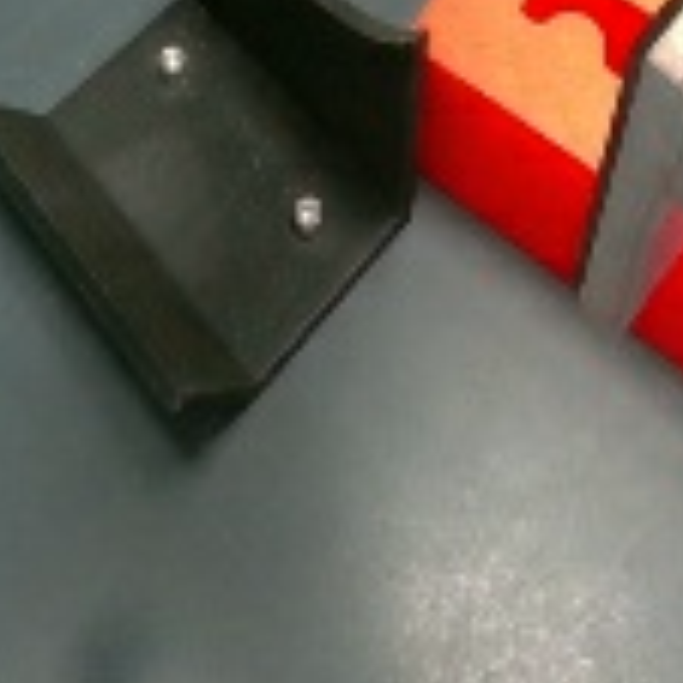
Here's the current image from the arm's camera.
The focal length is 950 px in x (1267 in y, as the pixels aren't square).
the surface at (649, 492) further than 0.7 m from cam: no
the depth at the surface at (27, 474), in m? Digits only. 0.31
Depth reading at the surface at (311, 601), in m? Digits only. 0.29
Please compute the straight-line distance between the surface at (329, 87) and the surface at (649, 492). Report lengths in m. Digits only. 0.15
